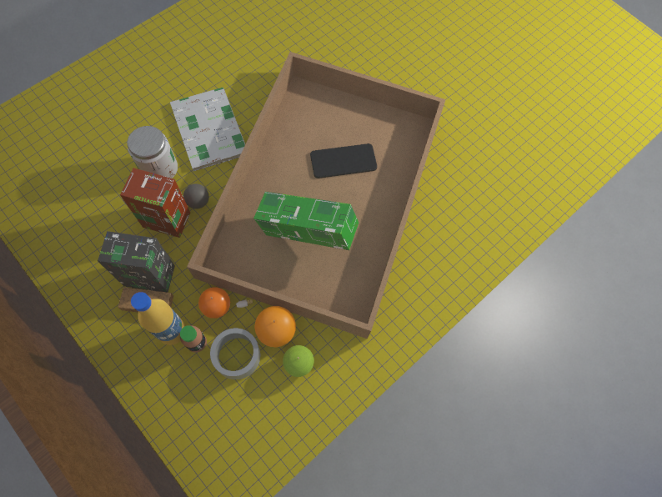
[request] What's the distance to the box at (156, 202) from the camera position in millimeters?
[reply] The camera is 1053 mm from the box at (156, 202).
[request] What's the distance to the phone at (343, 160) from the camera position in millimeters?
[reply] The camera is 1279 mm from the phone at (343, 160).
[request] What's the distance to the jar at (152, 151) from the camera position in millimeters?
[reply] The camera is 1140 mm from the jar at (152, 151).
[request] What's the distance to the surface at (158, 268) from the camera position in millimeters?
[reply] The camera is 1067 mm from the surface at (158, 268).
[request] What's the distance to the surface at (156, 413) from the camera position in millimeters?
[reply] The camera is 1059 mm from the surface at (156, 413).
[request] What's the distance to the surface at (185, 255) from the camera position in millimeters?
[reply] The camera is 1184 mm from the surface at (185, 255).
